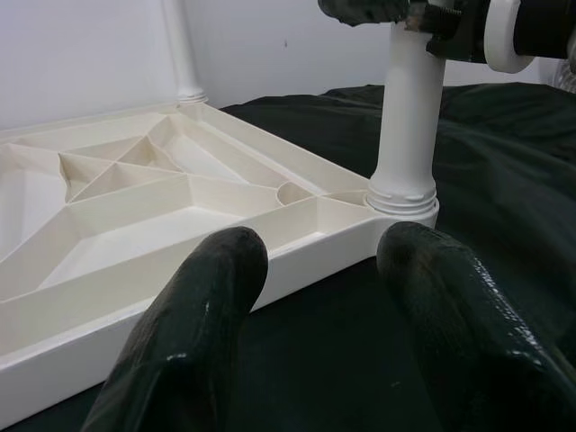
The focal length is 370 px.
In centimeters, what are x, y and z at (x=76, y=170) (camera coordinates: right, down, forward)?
(-22.4, -4.6, 37.9)

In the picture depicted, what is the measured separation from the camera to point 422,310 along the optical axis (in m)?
0.075

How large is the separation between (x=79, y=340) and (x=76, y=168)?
266mm

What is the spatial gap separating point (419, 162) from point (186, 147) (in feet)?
1.084

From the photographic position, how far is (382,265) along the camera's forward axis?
10.0 centimetres

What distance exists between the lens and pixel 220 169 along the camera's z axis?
40.5cm

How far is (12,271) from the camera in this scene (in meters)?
0.217

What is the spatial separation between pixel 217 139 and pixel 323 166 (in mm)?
172

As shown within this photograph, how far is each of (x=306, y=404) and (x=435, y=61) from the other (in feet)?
0.650

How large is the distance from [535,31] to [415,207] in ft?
0.377

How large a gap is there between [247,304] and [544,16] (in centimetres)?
18.5

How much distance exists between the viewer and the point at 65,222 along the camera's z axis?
278mm

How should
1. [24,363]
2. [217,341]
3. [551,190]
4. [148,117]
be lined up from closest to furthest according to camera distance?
[217,341], [24,363], [551,190], [148,117]

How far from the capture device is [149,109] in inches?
22.93

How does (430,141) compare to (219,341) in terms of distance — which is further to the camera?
(430,141)

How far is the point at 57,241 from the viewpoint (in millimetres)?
265

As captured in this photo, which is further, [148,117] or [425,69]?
[148,117]

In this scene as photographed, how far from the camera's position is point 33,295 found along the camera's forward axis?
18.7cm

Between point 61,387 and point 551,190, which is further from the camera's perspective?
point 551,190

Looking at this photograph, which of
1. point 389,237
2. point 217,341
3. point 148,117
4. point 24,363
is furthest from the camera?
point 148,117

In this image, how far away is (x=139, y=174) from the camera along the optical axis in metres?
0.352

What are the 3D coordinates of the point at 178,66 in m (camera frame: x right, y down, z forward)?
(-0.185, -0.240, 0.593)

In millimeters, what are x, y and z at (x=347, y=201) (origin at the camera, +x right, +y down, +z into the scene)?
(41, -10, 279)
